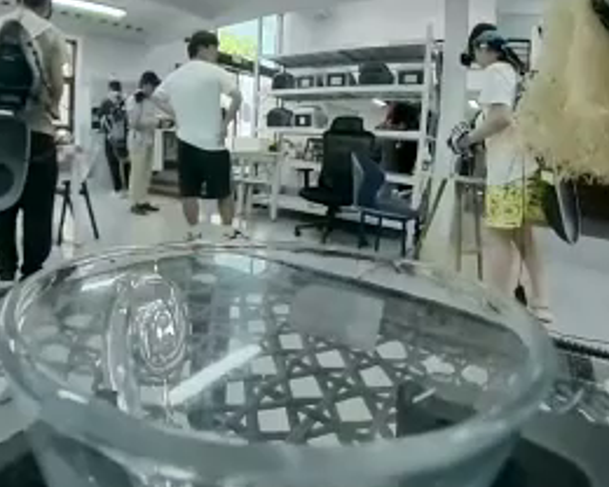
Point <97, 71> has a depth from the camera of 4.56 m.
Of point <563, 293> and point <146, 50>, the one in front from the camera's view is point <563, 293>.
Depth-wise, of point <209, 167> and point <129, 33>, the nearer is point <209, 167>.
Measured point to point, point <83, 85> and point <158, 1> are 1.94 m apart.
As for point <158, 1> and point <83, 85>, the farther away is point <83, 85>.
